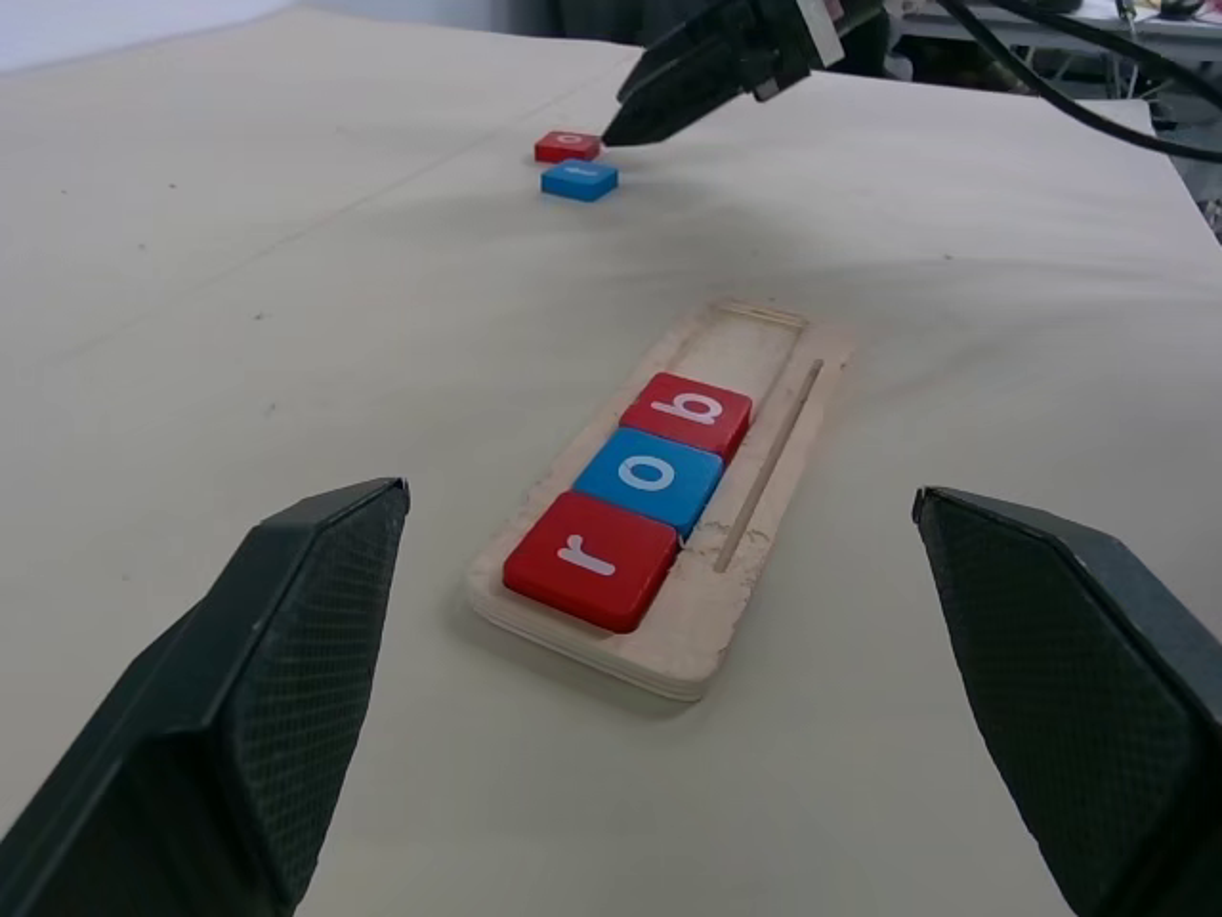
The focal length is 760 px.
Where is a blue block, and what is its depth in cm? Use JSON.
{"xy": [659, 478], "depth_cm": 20.5}
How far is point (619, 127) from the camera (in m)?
0.406
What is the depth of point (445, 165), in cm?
44.8
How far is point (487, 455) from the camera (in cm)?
23.7
